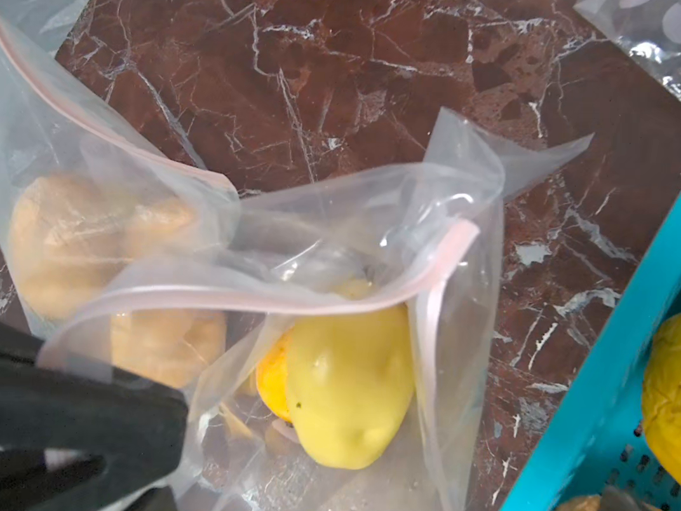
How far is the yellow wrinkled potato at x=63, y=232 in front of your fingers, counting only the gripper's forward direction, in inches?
6.9 inches.

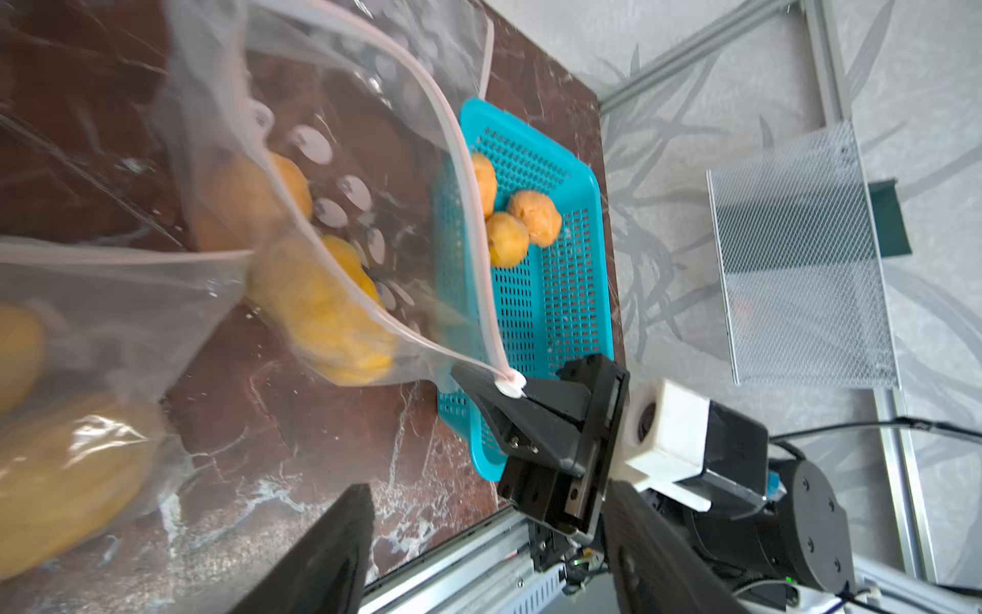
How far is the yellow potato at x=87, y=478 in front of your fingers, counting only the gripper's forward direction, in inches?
2.2 inches.

